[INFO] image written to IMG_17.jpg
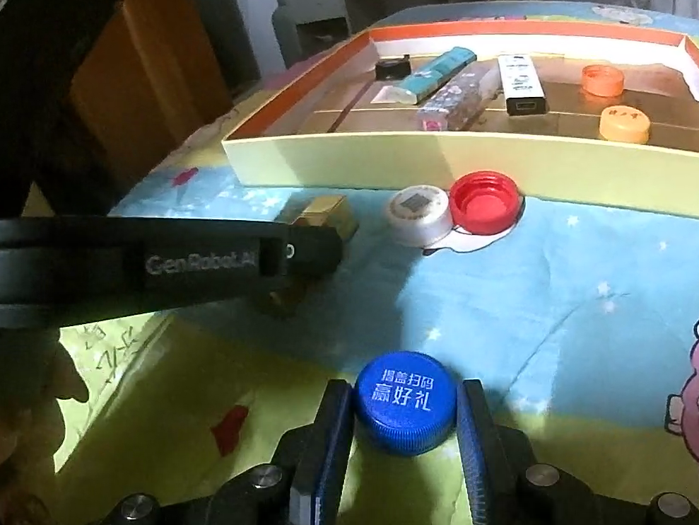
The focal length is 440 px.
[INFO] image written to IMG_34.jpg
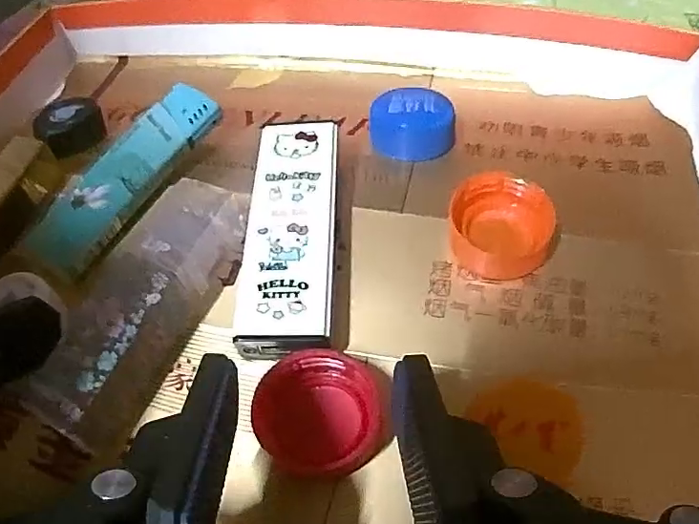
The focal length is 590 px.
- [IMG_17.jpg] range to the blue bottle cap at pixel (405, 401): 11.5 cm.
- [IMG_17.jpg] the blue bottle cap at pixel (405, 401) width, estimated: 3.1 cm.
